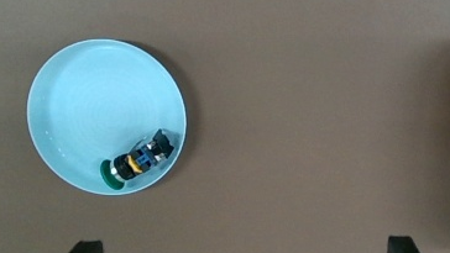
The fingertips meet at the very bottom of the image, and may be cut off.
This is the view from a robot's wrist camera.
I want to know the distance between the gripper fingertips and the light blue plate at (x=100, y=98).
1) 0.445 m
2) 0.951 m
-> 1) 0.445 m
